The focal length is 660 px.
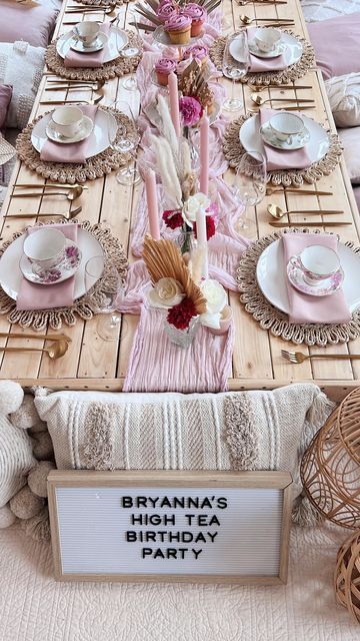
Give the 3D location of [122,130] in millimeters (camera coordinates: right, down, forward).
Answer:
(-174, -572, 1983)

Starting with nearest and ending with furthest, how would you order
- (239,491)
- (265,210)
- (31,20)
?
(239,491) → (265,210) → (31,20)

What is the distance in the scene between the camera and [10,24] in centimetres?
271

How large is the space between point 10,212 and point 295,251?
0.77 meters

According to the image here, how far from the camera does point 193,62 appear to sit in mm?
1880

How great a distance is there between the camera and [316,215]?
1733mm

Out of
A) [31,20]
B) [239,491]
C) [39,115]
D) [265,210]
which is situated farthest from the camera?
[31,20]

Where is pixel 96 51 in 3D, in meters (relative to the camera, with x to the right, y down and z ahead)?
(-0.29, -0.92, 2.25)

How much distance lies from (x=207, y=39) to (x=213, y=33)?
43mm

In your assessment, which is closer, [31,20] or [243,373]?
[243,373]

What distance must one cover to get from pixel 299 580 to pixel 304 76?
156 centimetres

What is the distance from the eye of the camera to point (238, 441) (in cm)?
137

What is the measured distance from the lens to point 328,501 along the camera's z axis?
1523mm

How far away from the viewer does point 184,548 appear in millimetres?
1437

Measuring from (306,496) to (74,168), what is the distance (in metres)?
1.09

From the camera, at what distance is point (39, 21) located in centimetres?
277

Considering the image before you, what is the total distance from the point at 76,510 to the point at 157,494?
0.18 m

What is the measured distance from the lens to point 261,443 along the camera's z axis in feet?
4.56

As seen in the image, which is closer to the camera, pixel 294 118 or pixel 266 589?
pixel 266 589

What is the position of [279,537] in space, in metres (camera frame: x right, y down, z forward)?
(0.22, 0.47, 1.42)

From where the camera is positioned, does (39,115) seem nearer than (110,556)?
No

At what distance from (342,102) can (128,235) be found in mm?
1055

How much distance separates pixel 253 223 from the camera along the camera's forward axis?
1726 mm
